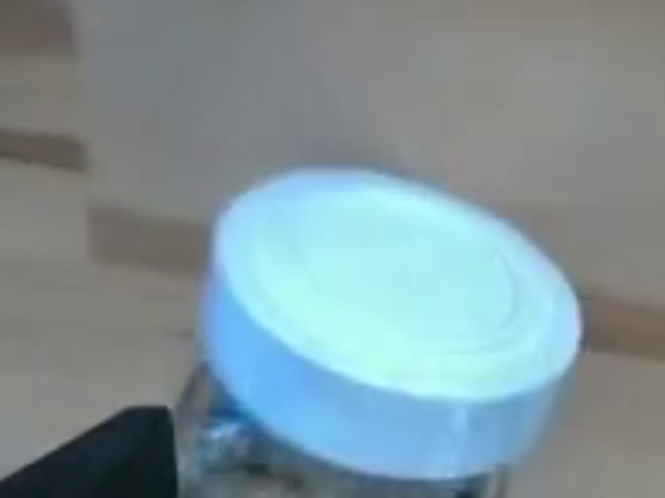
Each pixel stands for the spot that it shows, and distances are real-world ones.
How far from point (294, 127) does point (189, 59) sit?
0.02m

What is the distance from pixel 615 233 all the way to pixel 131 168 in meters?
0.07

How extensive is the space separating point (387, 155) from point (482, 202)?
0.047 feet

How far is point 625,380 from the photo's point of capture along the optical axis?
15.7cm

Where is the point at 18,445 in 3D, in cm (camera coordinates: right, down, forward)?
(-5.4, 3.4, 19.2)

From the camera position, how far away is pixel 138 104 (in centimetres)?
15.4

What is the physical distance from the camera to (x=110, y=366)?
179mm

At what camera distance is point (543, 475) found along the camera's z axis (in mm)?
168

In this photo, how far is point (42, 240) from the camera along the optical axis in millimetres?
169

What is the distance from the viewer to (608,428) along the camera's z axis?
16.1cm

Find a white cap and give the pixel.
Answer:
[387, 329]

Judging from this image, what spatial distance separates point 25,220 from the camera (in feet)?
0.55

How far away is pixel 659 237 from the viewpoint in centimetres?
14.4

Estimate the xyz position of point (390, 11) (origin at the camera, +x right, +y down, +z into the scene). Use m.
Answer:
(0.007, -0.030, 0.139)
